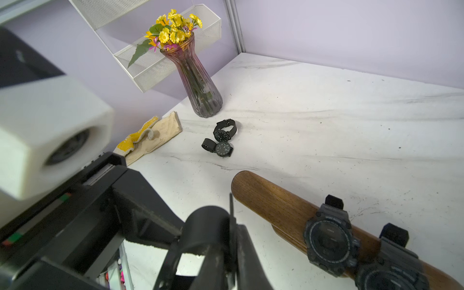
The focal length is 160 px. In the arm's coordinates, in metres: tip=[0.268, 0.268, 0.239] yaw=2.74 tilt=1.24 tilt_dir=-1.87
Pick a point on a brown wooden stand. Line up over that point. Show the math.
Brown wooden stand: pixel (281, 207)
Going straight down, the gripper lands at: (230, 234)
Error right in the picture: about 0.034 m
Error up in the picture: about 0.063 m
Picture right, in the arm's axes = (cos(yaw), sin(yaw)) = (cos(2.74), sin(2.74)) = (-0.920, 0.391)
Picture up, in the arm's axes = (-sin(yaw), cos(yaw)) = (-0.391, -0.920)
Move = error right * picture right + error up * picture up = 0.034 * (-0.920, 0.391) + 0.063 * (-0.391, -0.920) = (-0.056, -0.045) m
Target = tip + move = (0.268, 0.268) + (-0.056, -0.045) = (0.212, 0.223) m
Length of the move = sqrt((-0.056)^2 + (-0.045)^2) = 0.072 m
Lined up already (within 0.02 m)? 0.072 >= 0.02, so no
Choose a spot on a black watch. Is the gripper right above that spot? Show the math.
Black watch: pixel (332, 244)
Going straight down, the gripper lands at: (230, 234)
Error right in the picture: about 0.079 m
Error up in the picture: about 0.017 m, after correcting for the viewing angle (in raw pixels, the point is below the landing spot)
Picture right, in the arm's axes = (cos(yaw), sin(yaw)) = (cos(2.74), sin(2.74)) = (-0.920, 0.391)
Picture up, in the arm's axes = (-sin(yaw), cos(yaw)) = (-0.391, -0.920)
Move = error right * picture right + error up * picture up = 0.079 * (-0.920, 0.391) + 0.017 * (-0.391, -0.920) = (-0.079, 0.015) m
Target = tip + move = (0.268, 0.268) + (-0.079, 0.015) = (0.189, 0.283) m
Length of the move = sqrt((-0.079)^2 + 0.015^2) = 0.080 m
Lined up (within 0.02 m)? 0.080 >= 0.02, so no
